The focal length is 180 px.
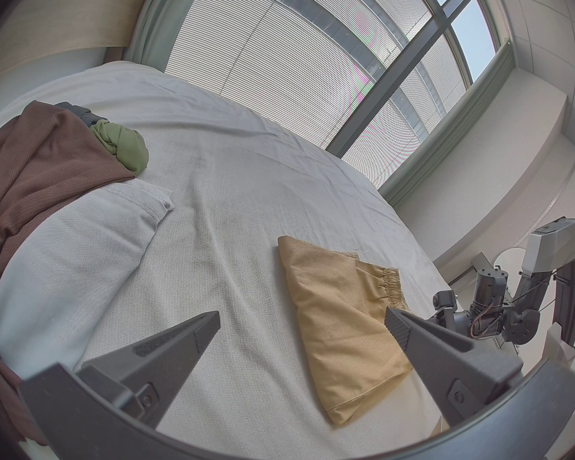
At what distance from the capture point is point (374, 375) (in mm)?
162

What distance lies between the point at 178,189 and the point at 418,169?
2058 millimetres

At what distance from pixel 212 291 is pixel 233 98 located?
1182 mm

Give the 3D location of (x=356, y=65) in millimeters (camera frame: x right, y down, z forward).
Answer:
(472, -1158, 901)

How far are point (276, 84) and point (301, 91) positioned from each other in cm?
18.4

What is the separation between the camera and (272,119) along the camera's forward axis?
1.102 meters

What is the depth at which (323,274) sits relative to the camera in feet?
0.867

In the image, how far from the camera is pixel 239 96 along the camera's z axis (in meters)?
0.928

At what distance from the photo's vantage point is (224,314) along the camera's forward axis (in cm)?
18.3

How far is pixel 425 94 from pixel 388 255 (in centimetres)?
160.3

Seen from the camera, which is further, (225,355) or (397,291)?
(397,291)

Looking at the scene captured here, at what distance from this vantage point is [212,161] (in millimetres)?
351

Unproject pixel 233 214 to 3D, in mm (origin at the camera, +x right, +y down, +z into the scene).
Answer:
(-90, -26, 290)

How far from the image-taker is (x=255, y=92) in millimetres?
933

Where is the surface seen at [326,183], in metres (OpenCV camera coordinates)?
(0.148, -0.177, 0.654)

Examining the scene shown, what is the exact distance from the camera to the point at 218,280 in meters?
0.205

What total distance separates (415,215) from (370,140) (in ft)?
3.177

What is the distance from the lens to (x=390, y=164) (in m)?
1.539

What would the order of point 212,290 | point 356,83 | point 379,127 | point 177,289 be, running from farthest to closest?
point 379,127 → point 356,83 → point 212,290 → point 177,289

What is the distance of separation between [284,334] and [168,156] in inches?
14.10

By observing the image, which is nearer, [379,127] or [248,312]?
[248,312]

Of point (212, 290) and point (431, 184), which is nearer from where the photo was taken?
point (212, 290)

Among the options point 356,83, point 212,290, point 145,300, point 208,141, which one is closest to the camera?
point 145,300
